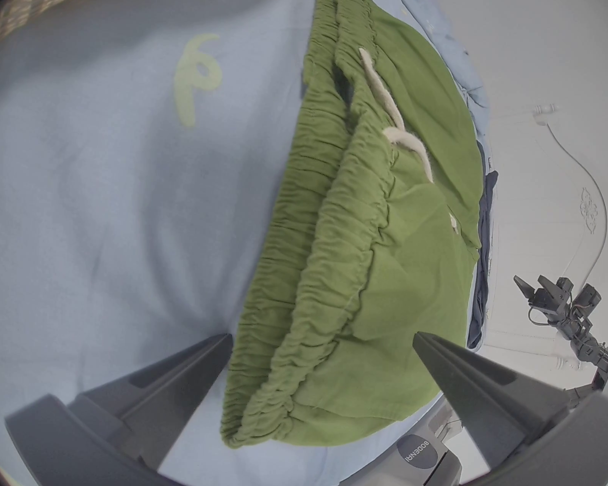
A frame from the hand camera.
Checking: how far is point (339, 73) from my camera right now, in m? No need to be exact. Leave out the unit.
0.09

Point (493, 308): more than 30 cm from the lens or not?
yes

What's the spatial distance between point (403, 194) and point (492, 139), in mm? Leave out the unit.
1432

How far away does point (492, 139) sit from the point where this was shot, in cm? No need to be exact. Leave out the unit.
79

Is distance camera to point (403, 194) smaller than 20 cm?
yes

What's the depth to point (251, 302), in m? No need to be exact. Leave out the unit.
0.08

